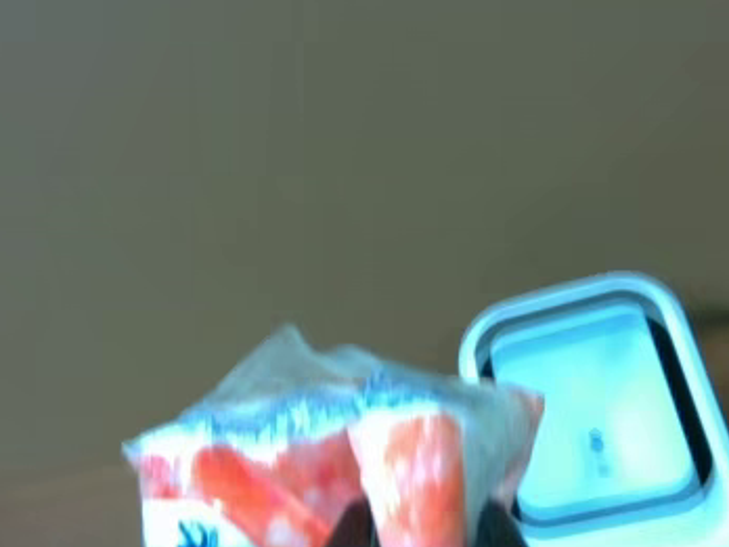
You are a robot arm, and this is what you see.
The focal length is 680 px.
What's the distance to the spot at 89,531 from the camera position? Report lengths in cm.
About 41.1 cm
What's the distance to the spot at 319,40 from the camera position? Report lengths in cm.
About 26.6 cm
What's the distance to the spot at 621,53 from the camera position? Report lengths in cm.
About 25.5 cm
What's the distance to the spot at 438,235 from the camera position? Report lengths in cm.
About 32.0 cm
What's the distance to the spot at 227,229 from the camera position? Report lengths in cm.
About 33.1 cm
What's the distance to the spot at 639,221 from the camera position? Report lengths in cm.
About 30.4 cm
